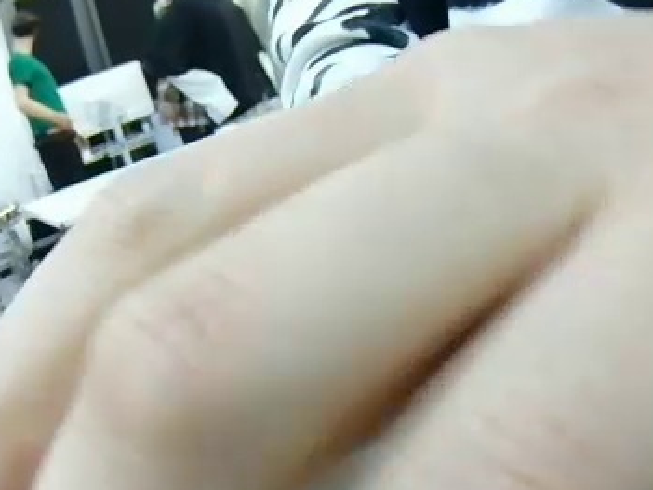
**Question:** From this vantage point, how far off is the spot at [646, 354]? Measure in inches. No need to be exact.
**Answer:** 2

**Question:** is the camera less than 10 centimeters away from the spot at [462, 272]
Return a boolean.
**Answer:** True

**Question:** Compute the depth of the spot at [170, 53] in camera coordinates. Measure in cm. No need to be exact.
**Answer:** 279

